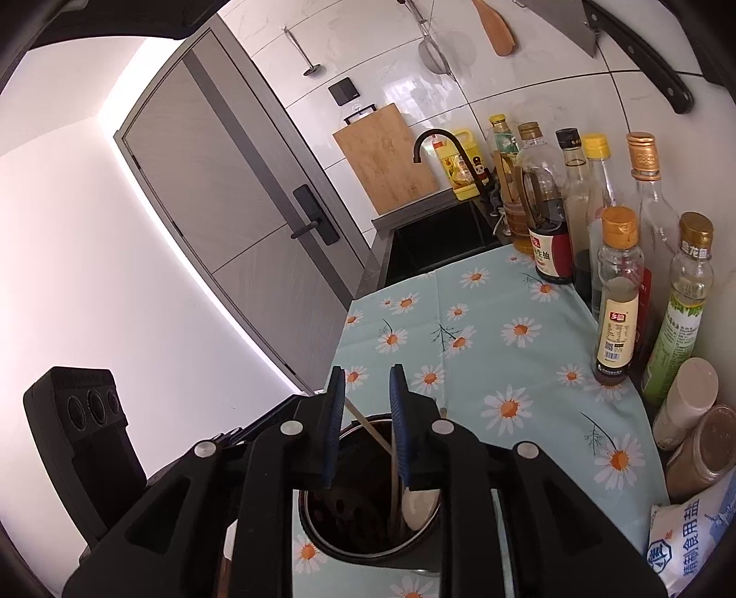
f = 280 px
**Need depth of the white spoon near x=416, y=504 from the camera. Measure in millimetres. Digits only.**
127

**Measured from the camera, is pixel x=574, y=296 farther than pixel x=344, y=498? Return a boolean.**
true

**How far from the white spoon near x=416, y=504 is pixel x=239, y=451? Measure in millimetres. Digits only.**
108

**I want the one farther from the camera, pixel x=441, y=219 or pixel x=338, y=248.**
pixel x=338, y=248

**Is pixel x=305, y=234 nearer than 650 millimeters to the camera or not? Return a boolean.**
false

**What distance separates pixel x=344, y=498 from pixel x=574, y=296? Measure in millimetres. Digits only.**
418

